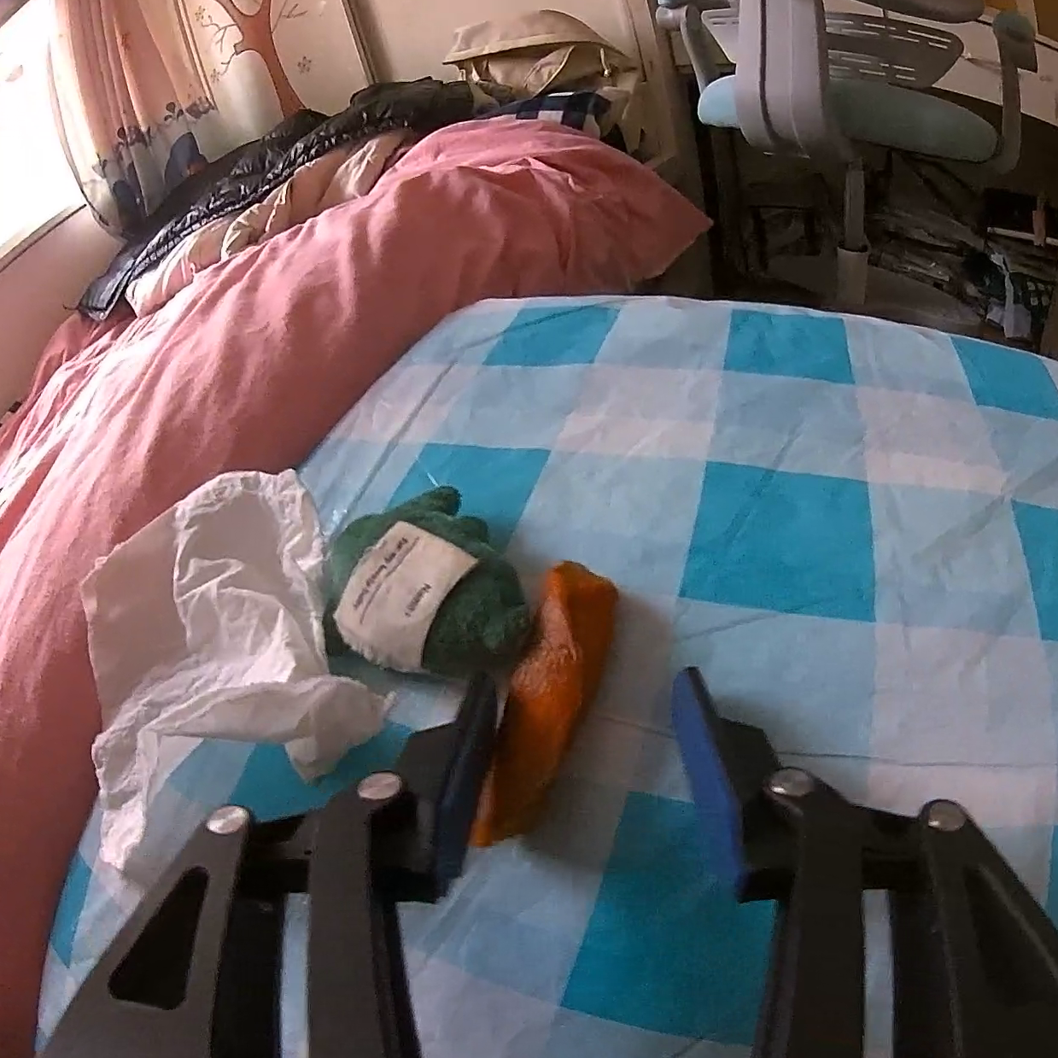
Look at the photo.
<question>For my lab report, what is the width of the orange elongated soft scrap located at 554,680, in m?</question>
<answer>0.017m.</answer>
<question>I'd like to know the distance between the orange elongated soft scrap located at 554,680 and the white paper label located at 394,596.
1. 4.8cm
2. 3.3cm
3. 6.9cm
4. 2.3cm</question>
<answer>1</answer>
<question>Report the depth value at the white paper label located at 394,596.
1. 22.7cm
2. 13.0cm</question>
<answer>2</answer>
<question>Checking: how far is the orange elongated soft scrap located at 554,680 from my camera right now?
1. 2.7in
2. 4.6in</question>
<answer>2</answer>
